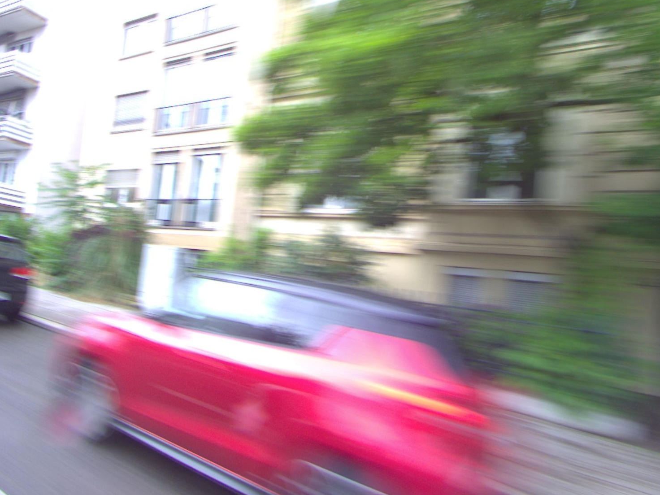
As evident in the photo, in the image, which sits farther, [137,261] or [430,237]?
[137,261]

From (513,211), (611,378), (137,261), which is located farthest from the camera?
(137,261)

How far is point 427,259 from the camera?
362 inches

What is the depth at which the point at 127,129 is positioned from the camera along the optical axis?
17232 millimetres

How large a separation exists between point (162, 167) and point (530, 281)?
1172 cm

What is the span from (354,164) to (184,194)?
9389mm

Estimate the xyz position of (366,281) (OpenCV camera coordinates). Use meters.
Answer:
(0.77, 0.69, 9.28)

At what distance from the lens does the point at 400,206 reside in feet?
27.6

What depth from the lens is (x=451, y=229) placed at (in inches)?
359

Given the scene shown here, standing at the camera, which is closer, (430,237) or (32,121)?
(430,237)

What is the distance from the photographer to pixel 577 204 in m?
7.93

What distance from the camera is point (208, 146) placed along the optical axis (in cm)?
1309

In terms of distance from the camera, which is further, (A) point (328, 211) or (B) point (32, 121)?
(B) point (32, 121)

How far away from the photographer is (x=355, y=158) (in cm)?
513

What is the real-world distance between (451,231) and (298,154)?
423 cm

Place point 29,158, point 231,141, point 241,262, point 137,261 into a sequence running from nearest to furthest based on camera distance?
point 231,141
point 241,262
point 137,261
point 29,158

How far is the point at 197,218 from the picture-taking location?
13.3m

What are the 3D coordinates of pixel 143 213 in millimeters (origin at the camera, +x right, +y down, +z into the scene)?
(-4786, -839, 11505)

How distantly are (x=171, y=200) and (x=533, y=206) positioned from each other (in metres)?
10.5

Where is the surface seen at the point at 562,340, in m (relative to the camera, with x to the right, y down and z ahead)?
(3.13, 1.21, 5.84)

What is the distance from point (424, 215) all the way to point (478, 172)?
341 cm

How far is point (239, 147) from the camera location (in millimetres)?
6354

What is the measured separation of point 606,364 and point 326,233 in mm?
6202
